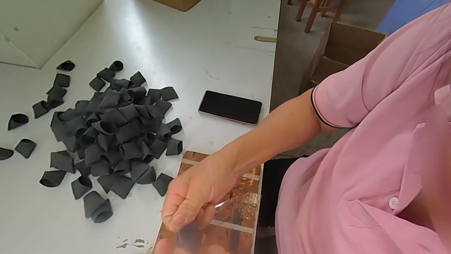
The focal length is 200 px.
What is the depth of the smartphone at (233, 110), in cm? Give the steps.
Edges: (201, 101), (259, 114)
Real size parallel to the image plane ≈ 16.1 cm
Apparent size = √((259 − 201)² + (114 − 101)²) = 59 px
Distance = focal length × real size ÷ apparent size = 200 × 16.1 ÷ 59 = 54.6 cm
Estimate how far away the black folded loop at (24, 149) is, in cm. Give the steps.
Edges: (32, 141), (21, 155)
Real size parallel to the image plane ≈ 4.2 cm
Apparent size = √((32 − 21)² + (155 − 141)²) = 18 px
Distance = focal length × real size ÷ apparent size = 200 × 4.2 ÷ 18 = 46.7 cm
